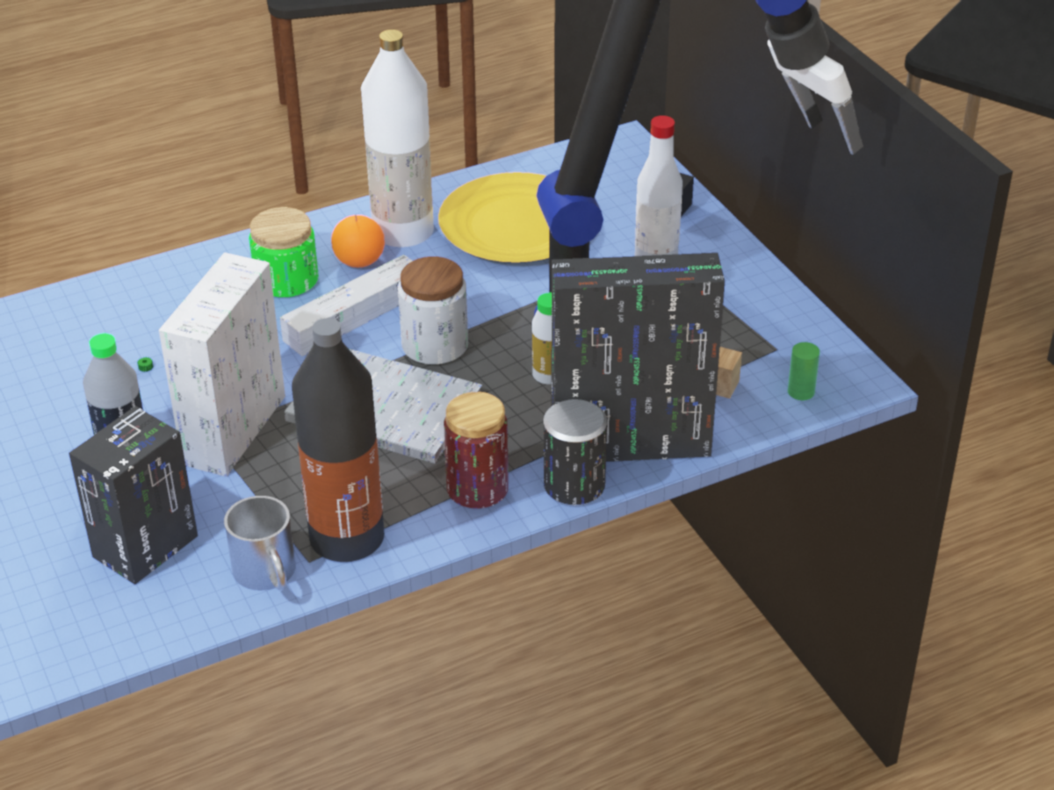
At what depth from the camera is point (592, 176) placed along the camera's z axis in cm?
226.3

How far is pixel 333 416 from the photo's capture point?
1980mm

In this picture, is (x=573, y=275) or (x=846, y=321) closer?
(x=573, y=275)

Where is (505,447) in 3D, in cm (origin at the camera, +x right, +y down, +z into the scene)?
(-2.5, 6.1, 215.0)

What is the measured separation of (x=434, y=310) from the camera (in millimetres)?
2330

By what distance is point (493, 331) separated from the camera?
8.029 ft

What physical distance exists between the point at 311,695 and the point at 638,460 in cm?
96.0

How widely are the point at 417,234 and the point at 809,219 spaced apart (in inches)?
21.57

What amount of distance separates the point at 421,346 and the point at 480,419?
11.06 inches

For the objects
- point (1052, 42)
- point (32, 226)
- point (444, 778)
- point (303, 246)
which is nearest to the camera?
point (303, 246)

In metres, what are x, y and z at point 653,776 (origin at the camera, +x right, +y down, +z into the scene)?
(0.195, 0.590, 2.851)

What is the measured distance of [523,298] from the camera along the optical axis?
250.4cm

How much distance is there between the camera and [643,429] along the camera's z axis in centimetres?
222.0

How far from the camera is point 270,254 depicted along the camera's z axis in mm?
2457

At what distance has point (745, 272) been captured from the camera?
254.6 cm

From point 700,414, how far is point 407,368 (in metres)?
0.397

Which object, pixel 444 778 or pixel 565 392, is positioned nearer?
pixel 565 392
